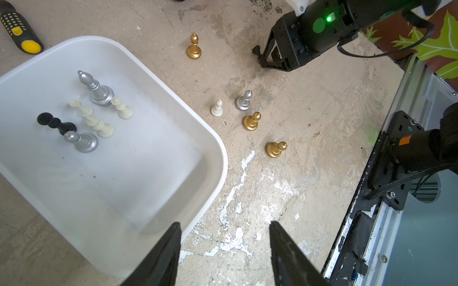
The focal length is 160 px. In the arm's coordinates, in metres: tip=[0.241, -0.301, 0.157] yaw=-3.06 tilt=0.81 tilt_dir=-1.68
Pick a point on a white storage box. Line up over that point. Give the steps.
White storage box: pixel (128, 188)
Where the gripper would land: (208, 211)
Gap right in the picture ~ -0.109 m
Gap up in the picture ~ 0.030 m
Picture right, in the arm's axes = (cos(yaw), sin(yaw)) = (cos(-3.06), sin(-3.06)) = (-0.997, -0.082)
Picture up, in the arm's axes = (-sin(yaw), cos(yaw)) = (0.082, -0.997)
Move = gap right * picture right + gap up * picture up = -0.109 * (-0.997, -0.082) + 0.030 * (0.082, -0.997) = (0.111, -0.021) m
New position = tip + move = (0.241, -0.301) + (0.111, -0.021) = (0.352, -0.322) m
Distance to move = sqrt(0.111**2 + (-0.021)**2) = 0.113 m
Lined up already (within 0.02 m)? 0.113 >= 0.02, so no
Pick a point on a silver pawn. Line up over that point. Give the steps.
Silver pawn: pixel (81, 142)
Where the gripper would land: (208, 211)
Gap right in the picture ~ -0.166 m
Gap up in the picture ~ 0.082 m
Picture right, in the arm's axes = (cos(yaw), sin(yaw)) = (cos(-3.06), sin(-3.06)) = (-0.997, -0.082)
Picture up, in the arm's axes = (-sin(yaw), cos(yaw)) = (0.082, -0.997)
Move = gap right * picture right + gap up * picture up = -0.166 * (-0.997, -0.082) + 0.082 * (0.082, -0.997) = (0.172, -0.068) m
New position = tip + move = (0.241, -0.301) + (0.172, -0.068) = (0.413, -0.369) m
Distance to move = sqrt(0.172**2 + (-0.068)**2) = 0.185 m
Lined up already (within 0.02 m)? 0.185 >= 0.02, so no
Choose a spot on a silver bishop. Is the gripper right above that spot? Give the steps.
Silver bishop: pixel (97, 89)
Where the gripper would land: (208, 211)
Gap right in the picture ~ -0.157 m
Gap up in the picture ~ 0.150 m
Picture right, in the arm's axes = (cos(yaw), sin(yaw)) = (cos(-3.06), sin(-3.06)) = (-0.997, -0.082)
Picture up, in the arm's axes = (-sin(yaw), cos(yaw)) = (0.082, -0.997)
Move = gap right * picture right + gap up * picture up = -0.157 * (-0.997, -0.082) + 0.150 * (0.082, -0.997) = (0.169, -0.137) m
New position = tip + move = (0.241, -0.301) + (0.169, -0.137) = (0.410, -0.438) m
Distance to move = sqrt(0.169**2 + (-0.137)**2) = 0.218 m
Lined up (within 0.02 m)? 0.218 >= 0.02, so no
